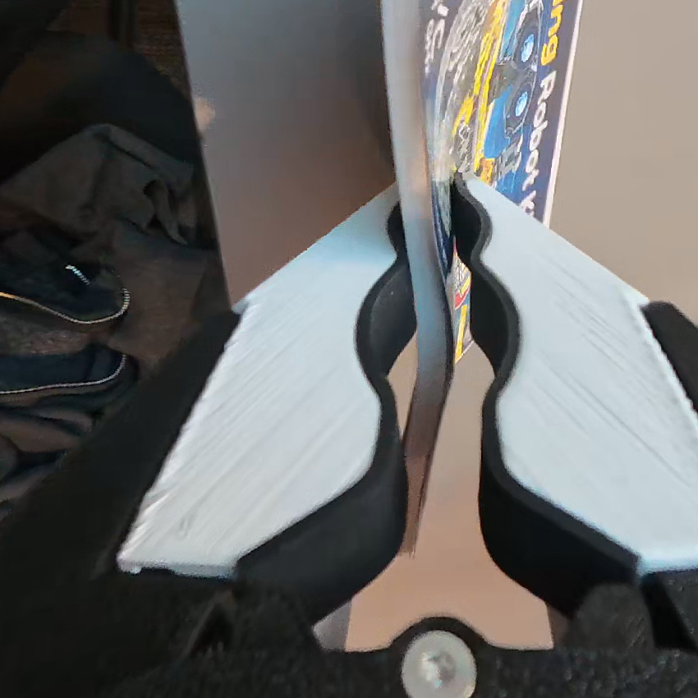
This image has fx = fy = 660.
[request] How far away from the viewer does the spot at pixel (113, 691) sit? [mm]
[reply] 59
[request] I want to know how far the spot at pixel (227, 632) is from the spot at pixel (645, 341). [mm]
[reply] 60
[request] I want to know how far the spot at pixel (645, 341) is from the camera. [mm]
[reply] 86
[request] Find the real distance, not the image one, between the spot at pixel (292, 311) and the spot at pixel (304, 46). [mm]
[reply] 117
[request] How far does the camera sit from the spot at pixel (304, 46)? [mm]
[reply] 182
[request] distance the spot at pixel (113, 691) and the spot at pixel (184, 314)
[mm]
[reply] 506
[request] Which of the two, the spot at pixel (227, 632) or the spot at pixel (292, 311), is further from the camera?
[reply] spot at pixel (292, 311)
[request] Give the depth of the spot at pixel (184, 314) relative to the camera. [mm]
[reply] 549
